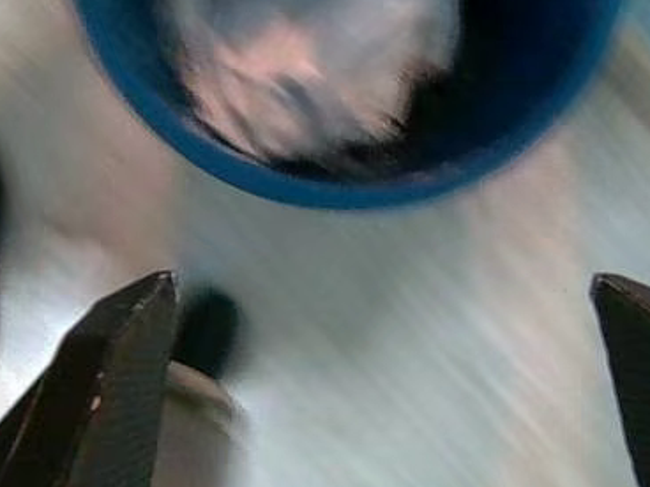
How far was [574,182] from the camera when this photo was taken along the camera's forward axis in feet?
2.159

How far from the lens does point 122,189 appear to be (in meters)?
0.609

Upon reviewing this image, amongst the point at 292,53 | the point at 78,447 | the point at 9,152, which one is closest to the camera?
the point at 78,447

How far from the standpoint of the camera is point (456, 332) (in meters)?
0.654

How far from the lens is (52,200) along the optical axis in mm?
601

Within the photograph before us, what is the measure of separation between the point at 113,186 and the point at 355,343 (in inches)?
9.94

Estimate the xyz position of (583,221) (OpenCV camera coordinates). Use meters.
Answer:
(0.239, -0.021, 0.659)

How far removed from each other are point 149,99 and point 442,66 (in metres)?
0.216

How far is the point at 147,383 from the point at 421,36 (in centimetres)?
41.2

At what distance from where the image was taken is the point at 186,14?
460 mm

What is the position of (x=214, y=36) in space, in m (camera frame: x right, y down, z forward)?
(-0.071, -0.133, 0.452)

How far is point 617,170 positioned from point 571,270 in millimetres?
104

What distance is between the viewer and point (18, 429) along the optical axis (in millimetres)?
75

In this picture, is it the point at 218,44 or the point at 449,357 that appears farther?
the point at 449,357

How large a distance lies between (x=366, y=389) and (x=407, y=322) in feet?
0.230

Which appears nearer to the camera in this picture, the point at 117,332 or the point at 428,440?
the point at 117,332

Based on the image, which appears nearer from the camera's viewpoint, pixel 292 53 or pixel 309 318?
pixel 292 53

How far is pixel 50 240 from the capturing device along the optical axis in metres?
0.601

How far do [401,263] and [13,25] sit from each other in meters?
0.396

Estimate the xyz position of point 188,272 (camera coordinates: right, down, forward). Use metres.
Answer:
(-0.118, 0.025, 0.624)

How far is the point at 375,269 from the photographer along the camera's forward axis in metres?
0.650

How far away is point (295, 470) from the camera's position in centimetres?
64.4

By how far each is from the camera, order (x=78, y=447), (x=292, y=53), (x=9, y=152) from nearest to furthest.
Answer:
1. (x=78, y=447)
2. (x=292, y=53)
3. (x=9, y=152)
